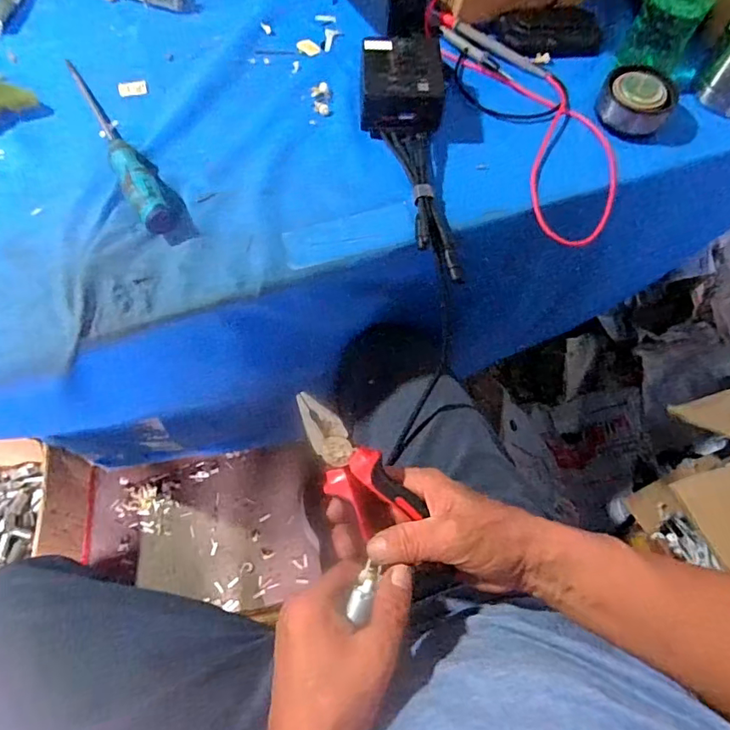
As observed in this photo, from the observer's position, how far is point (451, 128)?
0.51m

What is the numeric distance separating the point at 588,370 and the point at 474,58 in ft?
2.06

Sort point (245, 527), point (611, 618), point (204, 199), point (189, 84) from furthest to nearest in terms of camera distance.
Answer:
point (245, 527) → point (189, 84) → point (204, 199) → point (611, 618)

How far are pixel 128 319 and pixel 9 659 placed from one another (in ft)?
0.96

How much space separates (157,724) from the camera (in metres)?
0.38

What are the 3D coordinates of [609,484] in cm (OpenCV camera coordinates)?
(45.6, 22.3, 96.9)

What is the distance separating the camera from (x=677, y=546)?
75.4 centimetres

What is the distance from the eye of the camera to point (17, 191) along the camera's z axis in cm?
45.8

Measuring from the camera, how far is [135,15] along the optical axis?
1.826 ft

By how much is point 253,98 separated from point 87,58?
0.18m

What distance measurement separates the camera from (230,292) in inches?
16.70

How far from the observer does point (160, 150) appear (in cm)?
47.6

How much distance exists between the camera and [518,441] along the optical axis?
3.049ft

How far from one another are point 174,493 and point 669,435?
2.976 ft

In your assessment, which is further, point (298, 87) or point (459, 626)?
point (298, 87)

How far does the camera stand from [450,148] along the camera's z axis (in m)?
0.51

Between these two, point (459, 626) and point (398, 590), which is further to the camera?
point (459, 626)

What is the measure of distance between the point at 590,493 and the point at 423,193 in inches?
29.73

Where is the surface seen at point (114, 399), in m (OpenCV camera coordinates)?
(-0.237, 0.032, 0.490)

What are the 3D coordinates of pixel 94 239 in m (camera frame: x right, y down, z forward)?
(-0.226, -0.105, 0.434)

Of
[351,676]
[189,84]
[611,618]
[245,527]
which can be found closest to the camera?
[351,676]

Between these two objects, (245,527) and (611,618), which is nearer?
(611,618)

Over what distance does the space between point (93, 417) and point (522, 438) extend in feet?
2.32
